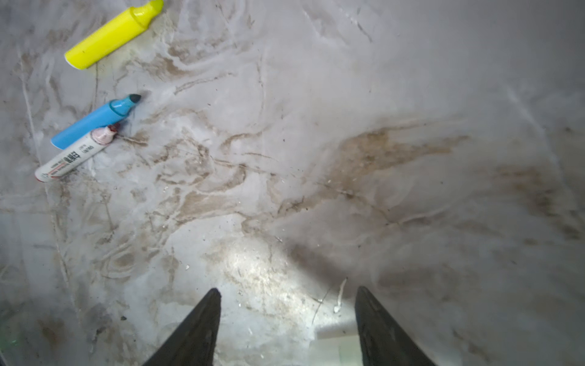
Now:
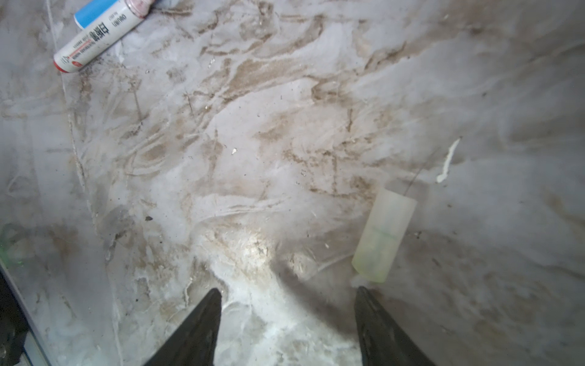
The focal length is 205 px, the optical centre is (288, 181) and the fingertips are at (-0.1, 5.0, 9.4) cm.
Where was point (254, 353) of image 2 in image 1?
out of view
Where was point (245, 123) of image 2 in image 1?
[194, 244]
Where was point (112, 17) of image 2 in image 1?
[81, 148]
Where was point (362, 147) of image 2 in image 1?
[280, 276]
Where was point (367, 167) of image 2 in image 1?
[286, 293]
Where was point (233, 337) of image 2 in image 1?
out of view
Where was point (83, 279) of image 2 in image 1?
out of view
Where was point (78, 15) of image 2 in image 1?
[54, 139]
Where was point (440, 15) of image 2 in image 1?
[325, 180]
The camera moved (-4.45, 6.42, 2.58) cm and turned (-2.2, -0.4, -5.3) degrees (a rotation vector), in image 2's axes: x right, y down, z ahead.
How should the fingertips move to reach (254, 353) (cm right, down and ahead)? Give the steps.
Match in image 1: out of view, so can't triangulate
Depth ~ 12.1 cm
Right of the camera ~ -2.0 cm
Down from the camera ~ 9.5 cm
Offset = (right, down, depth) - fingertips = (-2.0, 9.5, 12.1) - (-0.1, 5.0, 9.4) = (-1.9, 4.5, 2.7) cm
Between the fingers? no
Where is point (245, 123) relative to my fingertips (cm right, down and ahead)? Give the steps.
Match in image 1: (194, 244)
Lens distortion: small, but non-square pixels can throw off triangulation
Depth ~ 12.6 cm
Right of the camera ~ -2.6 cm
Down from the camera ~ -3.3 cm
Offset = (right, down, depth) - fingertips = (-2.6, -3.3, 12.6) - (-0.1, 5.0, 9.4) = (-2.5, -8.3, 3.2) cm
Between the fingers? no
